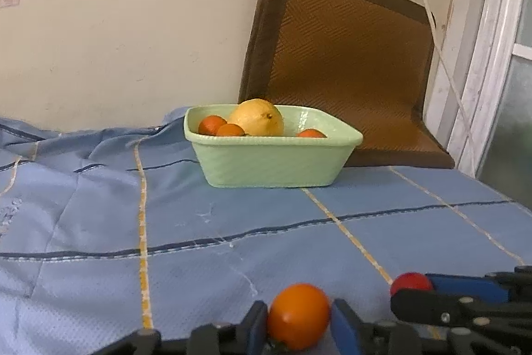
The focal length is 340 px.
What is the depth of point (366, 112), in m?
0.563
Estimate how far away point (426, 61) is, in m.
0.578
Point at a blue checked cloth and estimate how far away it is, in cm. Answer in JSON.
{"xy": [65, 244], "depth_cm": 19.4}
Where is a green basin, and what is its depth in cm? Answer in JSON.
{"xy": [270, 169], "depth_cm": 30.9}
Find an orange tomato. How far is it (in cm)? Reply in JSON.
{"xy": [298, 322], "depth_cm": 14.2}
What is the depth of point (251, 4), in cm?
39.8
